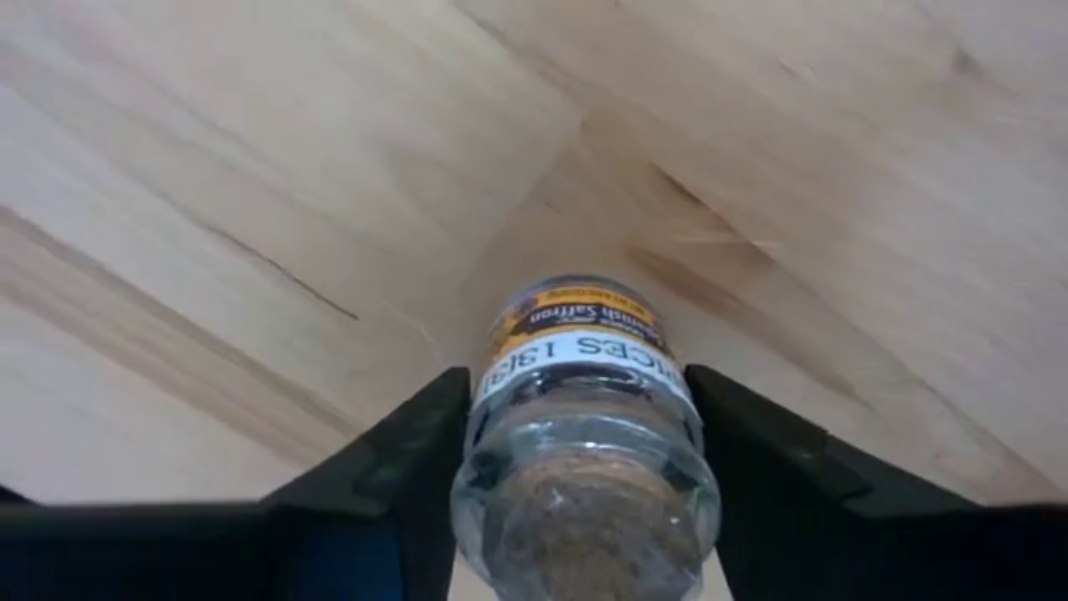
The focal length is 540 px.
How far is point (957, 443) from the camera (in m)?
0.123
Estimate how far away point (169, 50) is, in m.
0.100
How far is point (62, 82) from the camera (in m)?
0.104
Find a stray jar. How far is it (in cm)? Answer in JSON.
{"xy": [588, 493], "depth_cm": 6.9}
